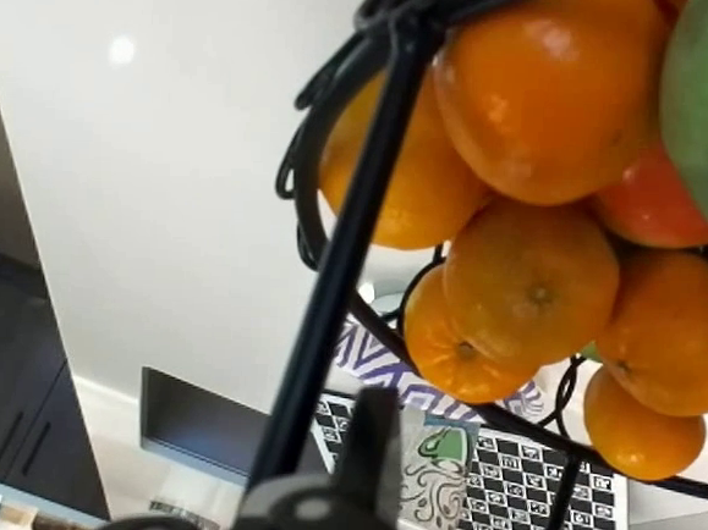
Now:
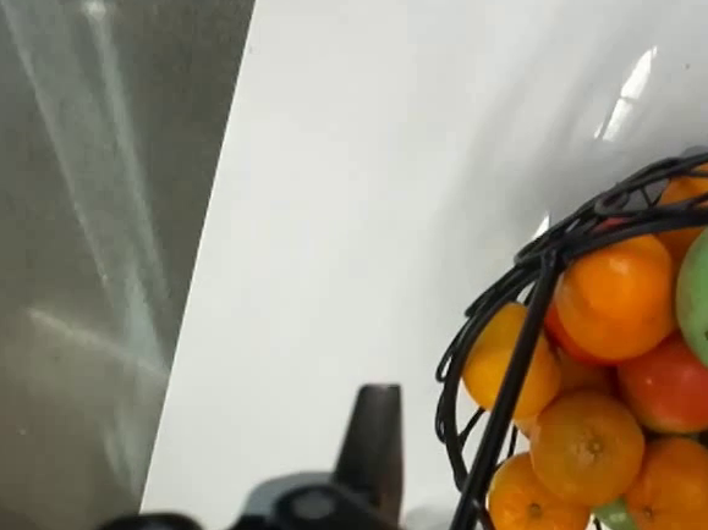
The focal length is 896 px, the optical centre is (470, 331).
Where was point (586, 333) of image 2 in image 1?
[497, 162]
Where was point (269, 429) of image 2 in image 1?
[145, 178]
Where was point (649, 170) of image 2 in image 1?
out of view
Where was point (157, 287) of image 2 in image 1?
out of view
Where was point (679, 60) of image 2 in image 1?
out of view
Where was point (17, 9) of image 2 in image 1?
out of view
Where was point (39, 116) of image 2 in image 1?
out of view
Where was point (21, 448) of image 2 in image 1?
out of view
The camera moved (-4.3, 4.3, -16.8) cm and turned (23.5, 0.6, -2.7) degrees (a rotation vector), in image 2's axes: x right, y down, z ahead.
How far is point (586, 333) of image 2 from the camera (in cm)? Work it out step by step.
Match in image 1: (497, 162)
Lens distortion: small
Without the rotation = (497, 162) rotated by (-23.5, -0.6, 2.7) degrees = (487, 536)
Shift in y = 536 - 333 = 203 px
Pixels from centre = 536 - 331 = 205 px
Depth = (focal length * move down - pixels from centre * move ahead) / shift = (896 * 4.3 - 205 * (-16.8)) / 203 = (3852.8 - (-3444)) / 203 = 7296.8 / 203 = 35.9 cm
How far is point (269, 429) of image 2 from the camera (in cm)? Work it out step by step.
Match in image 1: (145, 178)
Lens distortion: small
Without the rotation = (145, 178) rotated by (-23.5, -0.6, 2.7) degrees = (129, 535)
Shift in x = 129 - 269 = -140 px
Pixels from centre = 129 - 470 = -341 px
Depth = (focal length * move right - pixels from centre * move ahead) / shift = (896 * (-4.3) - (-341) * (-16.8)) / (-140) = (-3852.8 - 5728.8) / (-140) = -9581.6 / (-140) = 68.4 cm
